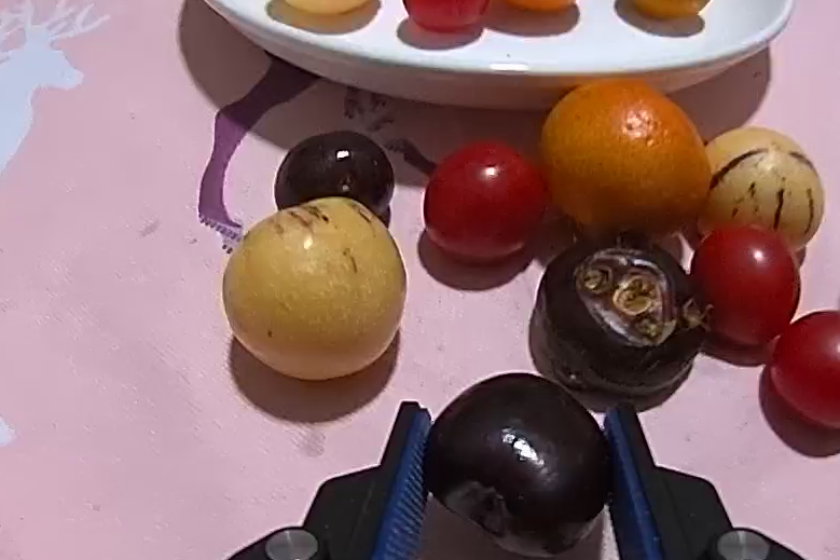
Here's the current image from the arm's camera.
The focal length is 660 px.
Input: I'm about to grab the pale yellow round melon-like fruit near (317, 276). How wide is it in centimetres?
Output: 4.0cm
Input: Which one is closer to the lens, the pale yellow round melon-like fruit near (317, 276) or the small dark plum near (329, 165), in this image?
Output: The pale yellow round melon-like fruit
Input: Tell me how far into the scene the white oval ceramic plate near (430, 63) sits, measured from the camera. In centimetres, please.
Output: 17.0cm
